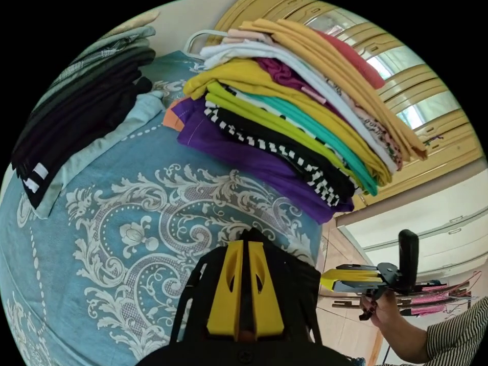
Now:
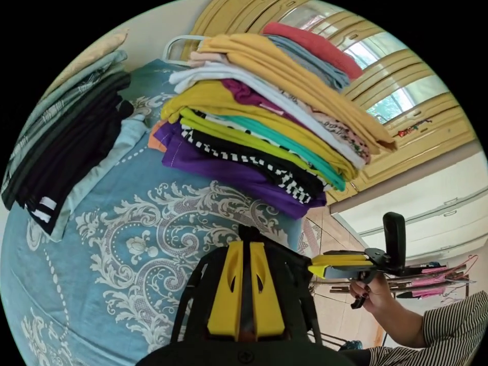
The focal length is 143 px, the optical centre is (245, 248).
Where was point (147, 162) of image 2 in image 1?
[159, 140]
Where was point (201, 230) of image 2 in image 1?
[215, 224]
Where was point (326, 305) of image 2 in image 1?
[327, 319]
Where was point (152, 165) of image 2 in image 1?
[164, 143]
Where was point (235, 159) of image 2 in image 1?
[263, 146]
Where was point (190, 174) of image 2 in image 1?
[208, 157]
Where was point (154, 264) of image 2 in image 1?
[151, 259]
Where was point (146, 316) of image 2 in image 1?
[135, 326]
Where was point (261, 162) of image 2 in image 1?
[292, 154]
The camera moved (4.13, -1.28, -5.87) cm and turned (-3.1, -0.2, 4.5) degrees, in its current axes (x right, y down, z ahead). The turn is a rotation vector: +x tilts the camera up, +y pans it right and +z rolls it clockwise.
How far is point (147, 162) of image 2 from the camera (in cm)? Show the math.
In image 1: (159, 140)
Lens distortion: too large to triangulate
Estimated depth ≈ 26.6 cm
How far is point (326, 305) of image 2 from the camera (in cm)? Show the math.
In image 1: (327, 319)
Lens distortion: too large to triangulate
Estimated depth ≈ 137.7 cm
